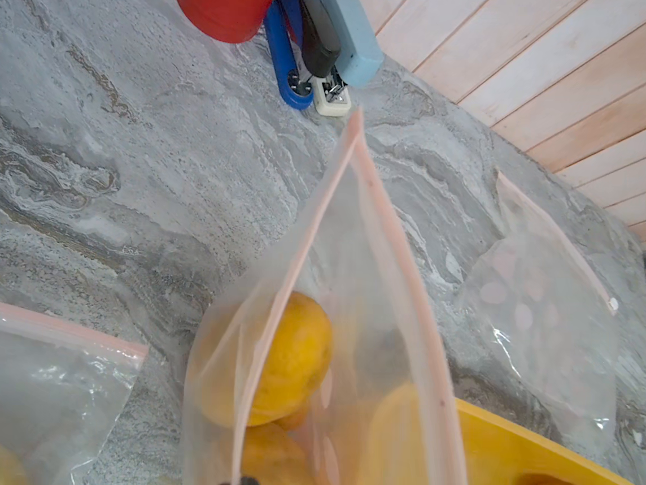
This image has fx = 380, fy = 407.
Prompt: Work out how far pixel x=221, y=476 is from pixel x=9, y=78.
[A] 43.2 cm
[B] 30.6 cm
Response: B

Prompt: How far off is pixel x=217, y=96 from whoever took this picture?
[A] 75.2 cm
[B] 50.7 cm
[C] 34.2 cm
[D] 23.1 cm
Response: C

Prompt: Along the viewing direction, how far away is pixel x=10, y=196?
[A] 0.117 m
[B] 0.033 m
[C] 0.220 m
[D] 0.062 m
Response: C

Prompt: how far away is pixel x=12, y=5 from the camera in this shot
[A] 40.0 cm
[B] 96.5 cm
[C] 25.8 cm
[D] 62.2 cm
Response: C

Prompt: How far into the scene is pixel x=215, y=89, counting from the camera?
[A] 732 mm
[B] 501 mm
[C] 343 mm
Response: C

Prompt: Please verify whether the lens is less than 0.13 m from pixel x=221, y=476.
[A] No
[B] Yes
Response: B

